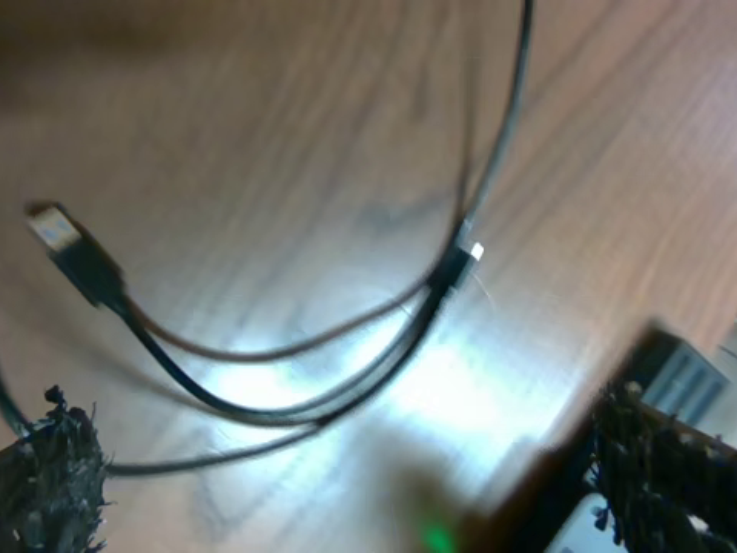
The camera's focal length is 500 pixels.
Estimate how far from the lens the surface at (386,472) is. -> Close to 27.1 cm.
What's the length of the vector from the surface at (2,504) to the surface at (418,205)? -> It's about 20.1 cm.
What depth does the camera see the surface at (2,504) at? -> Around 6.7 cm.
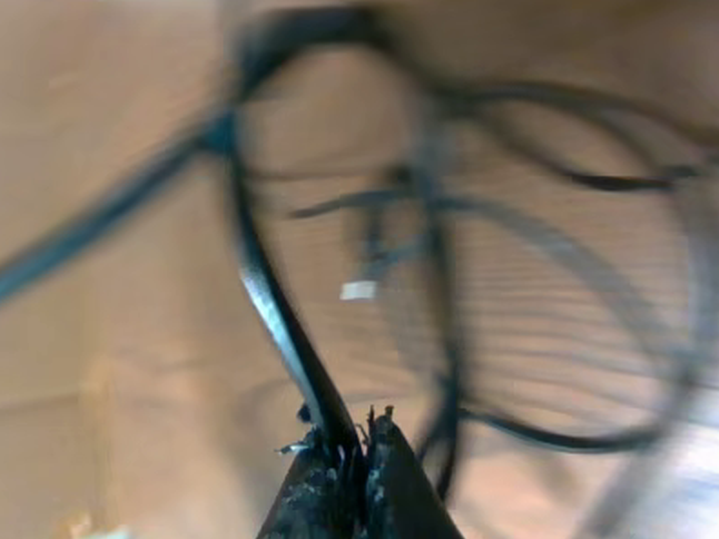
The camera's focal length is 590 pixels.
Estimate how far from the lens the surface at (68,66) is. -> Close to 80.6 cm.
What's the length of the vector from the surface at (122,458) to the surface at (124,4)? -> It's about 54.6 cm.
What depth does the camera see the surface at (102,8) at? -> Around 67.3 cm.
